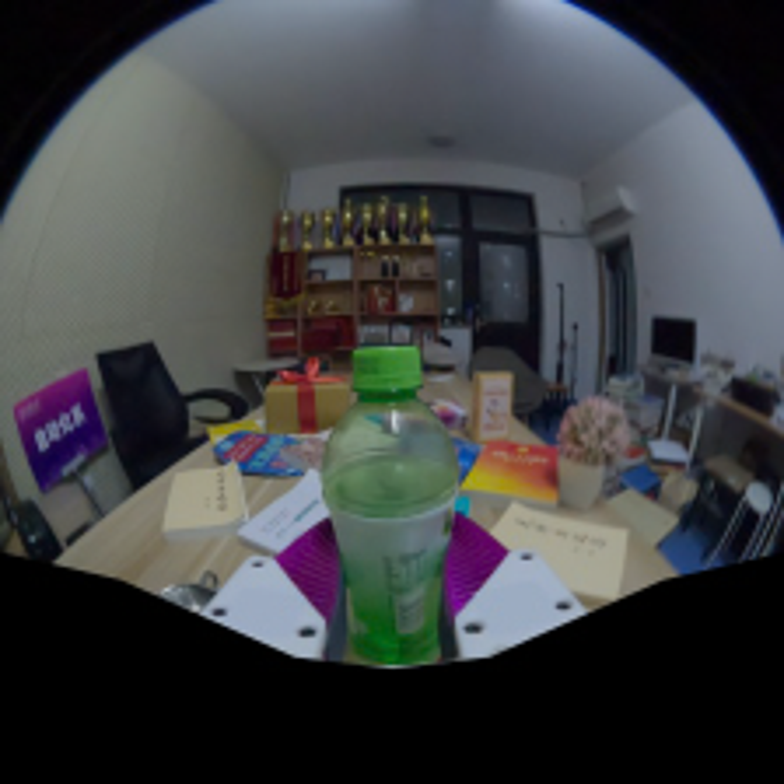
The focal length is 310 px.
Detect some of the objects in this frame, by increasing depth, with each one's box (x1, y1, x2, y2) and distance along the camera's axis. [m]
- beige book: [490, 504, 626, 602]; 0.249 m
- beige book: [161, 462, 248, 539]; 0.361 m
- white book: [238, 469, 329, 553]; 0.378 m
- red orange book: [462, 441, 560, 508]; 0.476 m
- beige box: [469, 371, 514, 441]; 0.660 m
- gold gift box: [266, 382, 350, 434]; 0.671 m
- black office chair: [98, 343, 248, 490]; 1.051 m
- black office chair: [469, 346, 550, 420]; 2.460 m

